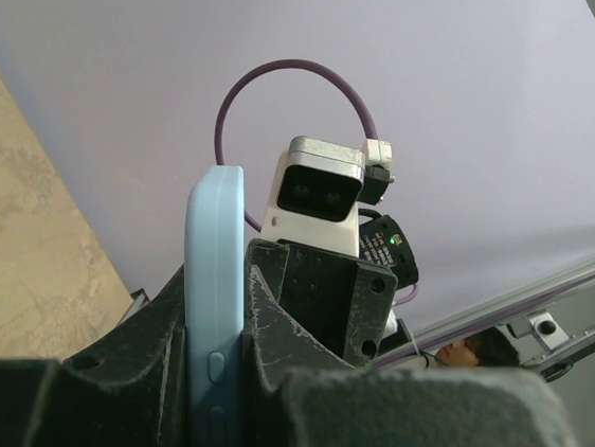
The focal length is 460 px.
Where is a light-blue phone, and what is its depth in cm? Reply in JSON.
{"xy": [212, 243], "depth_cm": 9.7}
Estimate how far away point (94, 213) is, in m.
0.831
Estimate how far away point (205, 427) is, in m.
0.095
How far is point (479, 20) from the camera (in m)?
0.722
